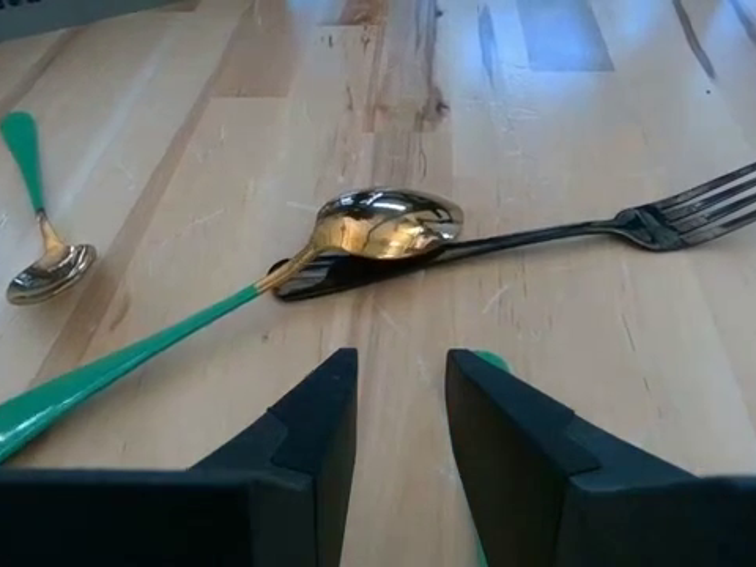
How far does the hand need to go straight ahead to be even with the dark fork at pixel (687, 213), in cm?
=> 10.1 cm
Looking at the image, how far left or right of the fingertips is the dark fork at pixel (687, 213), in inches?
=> 4.9 in right
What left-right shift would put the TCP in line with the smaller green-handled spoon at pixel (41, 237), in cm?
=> 14.4 cm left
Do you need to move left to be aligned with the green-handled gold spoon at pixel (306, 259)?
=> Yes
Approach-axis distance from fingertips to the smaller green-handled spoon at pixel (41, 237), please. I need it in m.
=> 0.122 m
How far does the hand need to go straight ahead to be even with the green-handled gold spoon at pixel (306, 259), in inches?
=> 3.3 in
